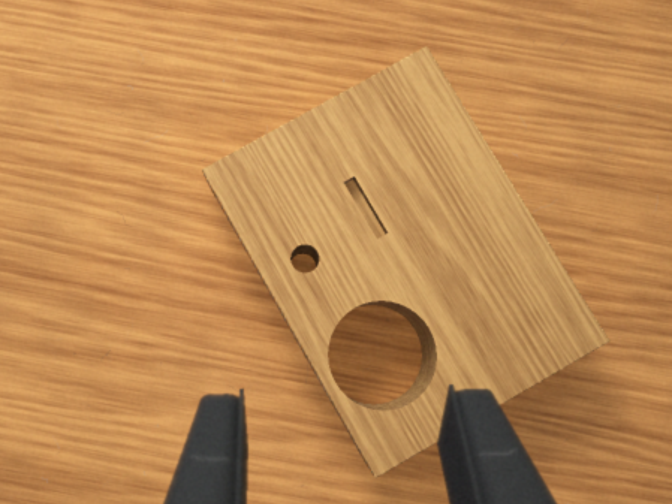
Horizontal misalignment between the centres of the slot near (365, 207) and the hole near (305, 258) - 1.6 inches
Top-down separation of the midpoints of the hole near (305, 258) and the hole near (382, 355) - 2.4 inches
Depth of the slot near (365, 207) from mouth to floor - 0.3 inches
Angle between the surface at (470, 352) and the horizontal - 0 deg
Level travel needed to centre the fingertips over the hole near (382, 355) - 1.6 inches
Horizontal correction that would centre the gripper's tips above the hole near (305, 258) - 2.2 inches
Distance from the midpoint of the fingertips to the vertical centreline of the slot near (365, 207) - 3.4 inches
